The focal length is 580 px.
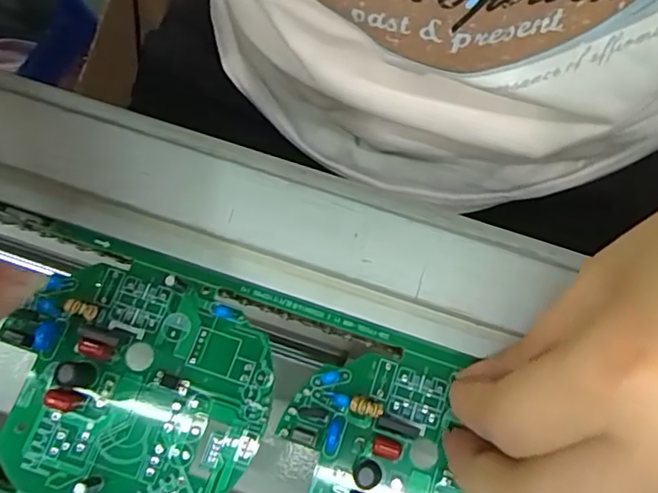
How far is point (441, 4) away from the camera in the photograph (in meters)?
0.20

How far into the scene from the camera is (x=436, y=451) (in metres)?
0.20

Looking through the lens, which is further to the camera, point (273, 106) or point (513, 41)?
point (273, 106)

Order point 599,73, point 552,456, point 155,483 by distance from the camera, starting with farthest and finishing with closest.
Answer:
point 599,73, point 155,483, point 552,456

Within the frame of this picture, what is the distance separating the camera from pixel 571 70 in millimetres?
224

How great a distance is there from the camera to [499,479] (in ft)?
0.52

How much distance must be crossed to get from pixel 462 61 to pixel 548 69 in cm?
3.5

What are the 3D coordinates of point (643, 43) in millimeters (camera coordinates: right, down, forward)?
(116, -75, 210)

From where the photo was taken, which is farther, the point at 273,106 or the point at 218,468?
the point at 273,106

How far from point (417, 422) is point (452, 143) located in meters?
0.15

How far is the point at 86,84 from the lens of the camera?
0.77 meters

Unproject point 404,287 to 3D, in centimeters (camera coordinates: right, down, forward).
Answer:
(2.7, 1.4, 20.6)

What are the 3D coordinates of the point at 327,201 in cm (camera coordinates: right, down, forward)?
(-0.1, -1.6, 21.3)

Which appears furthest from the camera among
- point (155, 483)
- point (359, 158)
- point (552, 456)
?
point (359, 158)

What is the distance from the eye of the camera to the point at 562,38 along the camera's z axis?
0.704 ft

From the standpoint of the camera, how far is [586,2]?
0.666ft

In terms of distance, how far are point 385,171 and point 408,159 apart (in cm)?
1.6

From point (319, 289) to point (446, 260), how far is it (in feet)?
0.15

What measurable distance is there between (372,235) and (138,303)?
0.292ft

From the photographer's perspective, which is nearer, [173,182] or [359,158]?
[173,182]

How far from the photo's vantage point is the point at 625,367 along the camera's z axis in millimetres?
120

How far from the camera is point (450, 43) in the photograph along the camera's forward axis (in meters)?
0.22

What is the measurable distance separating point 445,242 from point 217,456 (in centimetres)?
10.9
